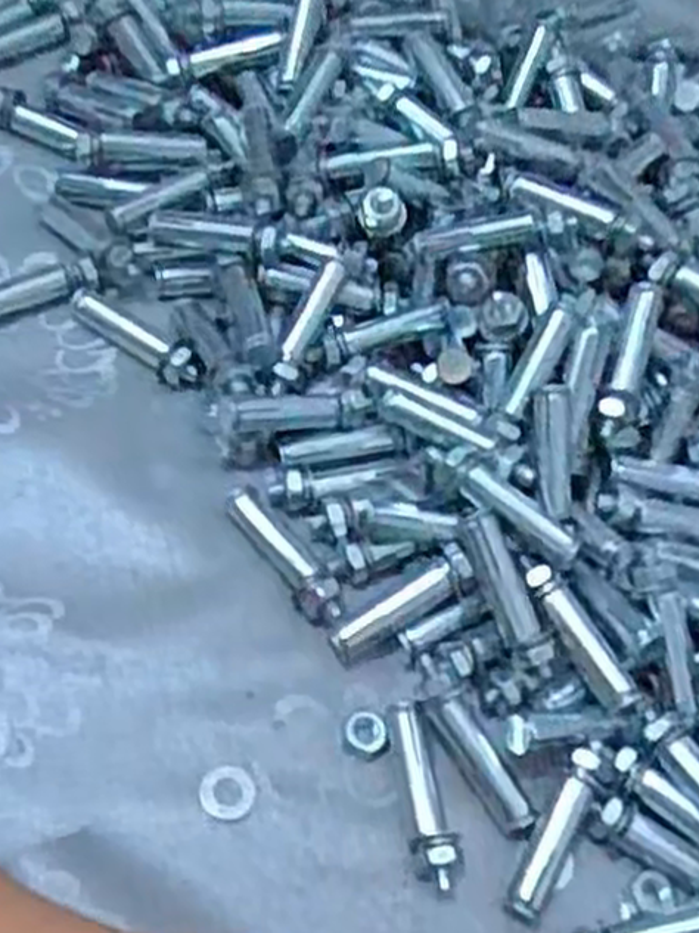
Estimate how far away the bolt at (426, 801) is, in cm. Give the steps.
Endpoints: (399, 703), (448, 895)
Real size ≈ 5.8 cm
Size in the image = √((448 − 399)² + (895 − 703)²) = 198 px
Focal length ≈ 1180 px
Depth = focal length × real size / size in the image = 1180 × 5.8 / 198 = 34.6 cm
